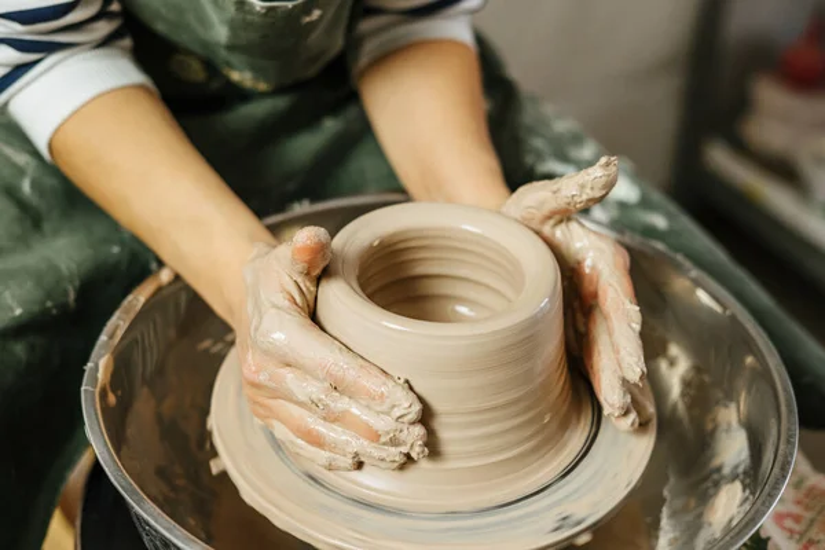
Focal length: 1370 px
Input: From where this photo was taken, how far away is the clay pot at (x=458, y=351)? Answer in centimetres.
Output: 78.7 cm
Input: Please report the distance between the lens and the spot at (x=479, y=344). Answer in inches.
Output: 31.1 in
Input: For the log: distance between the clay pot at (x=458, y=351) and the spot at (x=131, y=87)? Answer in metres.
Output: 0.337 m
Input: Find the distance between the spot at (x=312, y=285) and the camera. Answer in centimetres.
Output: 82.5 cm
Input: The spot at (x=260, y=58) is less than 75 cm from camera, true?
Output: Nope
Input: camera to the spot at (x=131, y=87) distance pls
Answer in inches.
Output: 38.1 in
